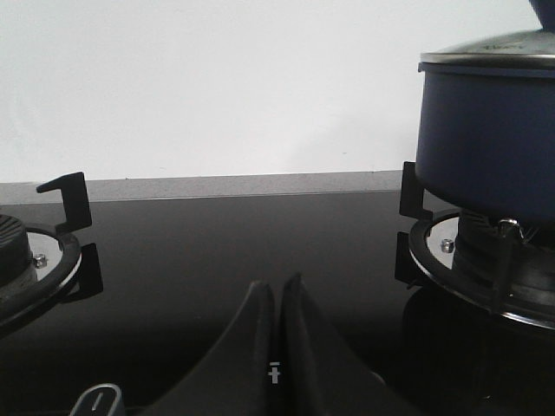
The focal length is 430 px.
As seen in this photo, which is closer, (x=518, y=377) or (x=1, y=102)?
(x=518, y=377)

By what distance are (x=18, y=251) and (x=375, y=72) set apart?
42.6 centimetres

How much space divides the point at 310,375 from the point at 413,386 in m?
0.177

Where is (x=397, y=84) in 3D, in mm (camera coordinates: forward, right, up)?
(541, 151, 134)

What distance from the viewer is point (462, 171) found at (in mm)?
259

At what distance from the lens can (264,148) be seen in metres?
0.561

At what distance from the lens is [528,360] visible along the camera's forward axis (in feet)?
0.757

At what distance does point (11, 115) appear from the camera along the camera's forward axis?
0.531 m

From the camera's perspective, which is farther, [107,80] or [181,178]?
[181,178]

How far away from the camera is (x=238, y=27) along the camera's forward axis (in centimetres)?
50.9

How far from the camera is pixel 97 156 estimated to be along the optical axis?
554 millimetres

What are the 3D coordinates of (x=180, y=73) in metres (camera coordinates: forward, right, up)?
(0.522, -0.118, 0.143)

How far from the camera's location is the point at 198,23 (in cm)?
50.4

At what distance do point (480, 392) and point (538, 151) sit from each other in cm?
12.5

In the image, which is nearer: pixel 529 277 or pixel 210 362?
pixel 210 362

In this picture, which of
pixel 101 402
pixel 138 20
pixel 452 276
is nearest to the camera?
pixel 101 402

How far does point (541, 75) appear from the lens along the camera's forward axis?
0.211 meters

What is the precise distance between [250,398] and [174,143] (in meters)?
0.518

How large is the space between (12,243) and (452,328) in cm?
29.6

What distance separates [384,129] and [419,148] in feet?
0.854

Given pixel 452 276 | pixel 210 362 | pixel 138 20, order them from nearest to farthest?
pixel 210 362, pixel 452 276, pixel 138 20

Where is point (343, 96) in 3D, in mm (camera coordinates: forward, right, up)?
(543, 84, 120)

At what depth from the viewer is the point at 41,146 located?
1.791ft
